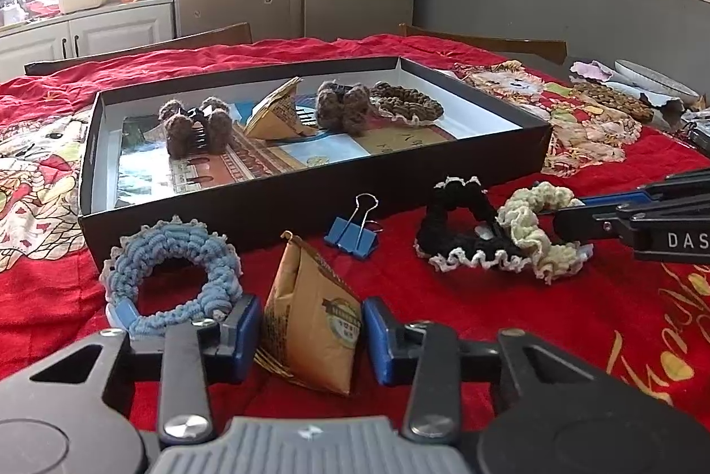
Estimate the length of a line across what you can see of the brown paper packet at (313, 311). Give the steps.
Physical span ~ 4.5 cm
Edge pixels: (301, 385), (323, 259)
Span in pixels = sqrt((323 - 301)**2 + (385 - 259)**2) = 128 px
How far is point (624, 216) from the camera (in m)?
0.159
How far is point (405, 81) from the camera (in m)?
0.439
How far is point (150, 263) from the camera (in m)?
0.177
